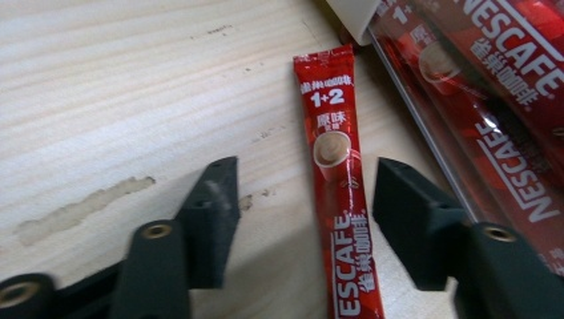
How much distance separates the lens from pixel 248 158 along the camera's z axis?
118 mm

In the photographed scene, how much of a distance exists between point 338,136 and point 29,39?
0.133m

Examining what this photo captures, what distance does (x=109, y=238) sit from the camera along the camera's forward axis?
0.325 ft

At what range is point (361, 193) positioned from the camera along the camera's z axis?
0.096 meters

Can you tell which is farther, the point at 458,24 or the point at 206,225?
the point at 458,24

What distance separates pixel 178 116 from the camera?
0.392 feet

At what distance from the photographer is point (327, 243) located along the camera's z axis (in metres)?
0.100

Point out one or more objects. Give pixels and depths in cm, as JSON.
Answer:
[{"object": "single red Nescafe coffee sachet", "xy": [335, 165], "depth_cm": 10.6}]

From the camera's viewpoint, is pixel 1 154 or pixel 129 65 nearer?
pixel 1 154

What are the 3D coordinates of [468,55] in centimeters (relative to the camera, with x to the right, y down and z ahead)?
(5.9, -3.3, 9.0)

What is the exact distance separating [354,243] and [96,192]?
0.302ft

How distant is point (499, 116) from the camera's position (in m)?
0.092

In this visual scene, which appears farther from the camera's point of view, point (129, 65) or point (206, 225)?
point (129, 65)

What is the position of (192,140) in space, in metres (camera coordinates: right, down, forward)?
(-0.036, -0.008, 0.117)

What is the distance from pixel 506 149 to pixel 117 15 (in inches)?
6.55

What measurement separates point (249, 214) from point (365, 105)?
0.249ft

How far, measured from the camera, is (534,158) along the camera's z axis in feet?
0.295

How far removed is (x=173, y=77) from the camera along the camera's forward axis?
125 millimetres
